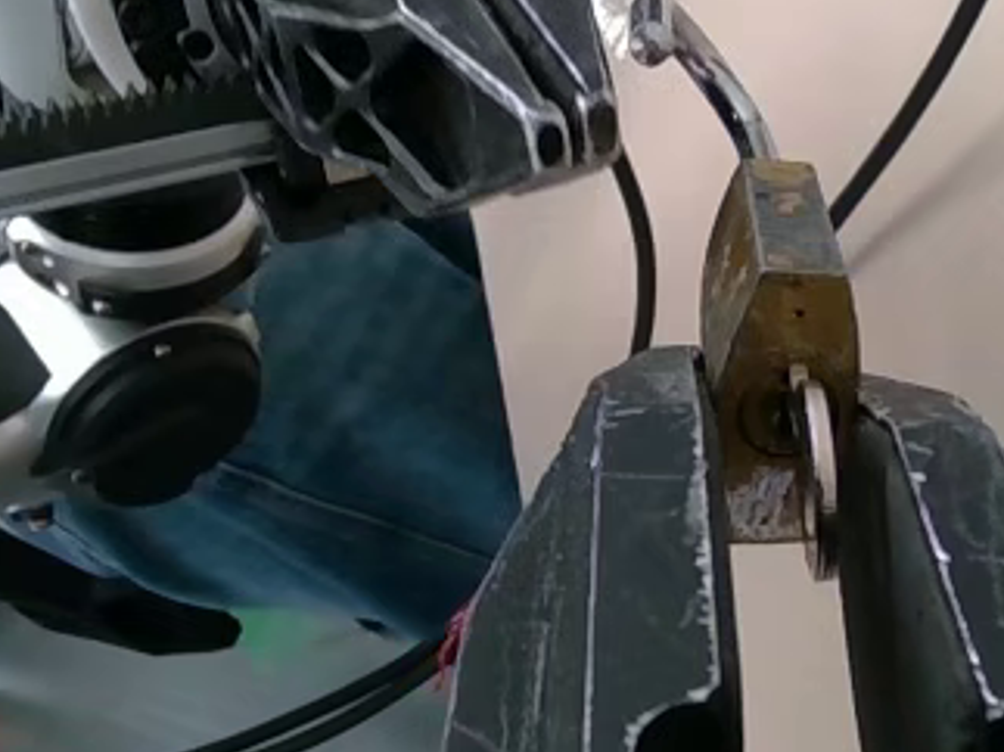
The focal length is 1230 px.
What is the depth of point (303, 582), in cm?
68.1
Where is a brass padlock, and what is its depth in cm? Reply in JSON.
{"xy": [775, 284], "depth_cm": 9.1}
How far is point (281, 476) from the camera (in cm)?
62.3
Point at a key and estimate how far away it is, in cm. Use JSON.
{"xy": [806, 480], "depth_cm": 9.3}
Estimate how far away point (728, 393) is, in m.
0.094
